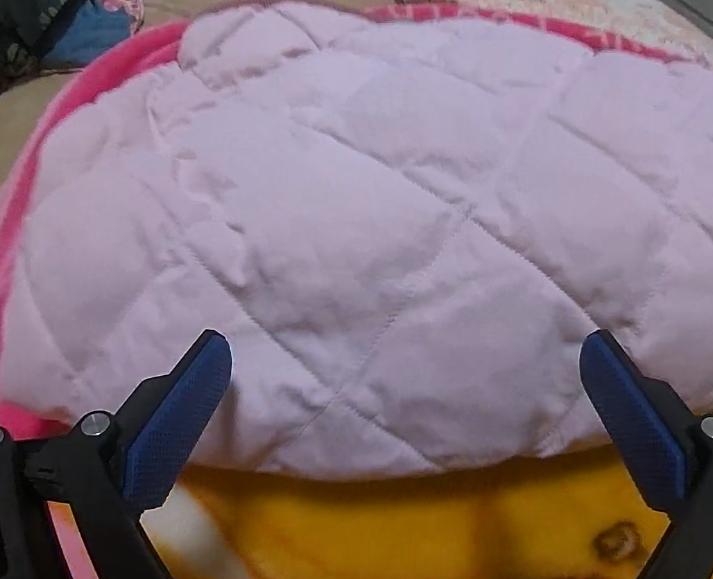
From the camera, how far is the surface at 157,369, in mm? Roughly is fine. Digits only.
142
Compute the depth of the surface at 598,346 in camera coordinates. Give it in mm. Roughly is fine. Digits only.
99
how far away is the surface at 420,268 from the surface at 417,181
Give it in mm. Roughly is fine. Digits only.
34
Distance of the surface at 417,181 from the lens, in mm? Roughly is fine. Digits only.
151
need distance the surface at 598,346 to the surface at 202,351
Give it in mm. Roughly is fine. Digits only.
103
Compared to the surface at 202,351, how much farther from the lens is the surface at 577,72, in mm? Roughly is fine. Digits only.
84
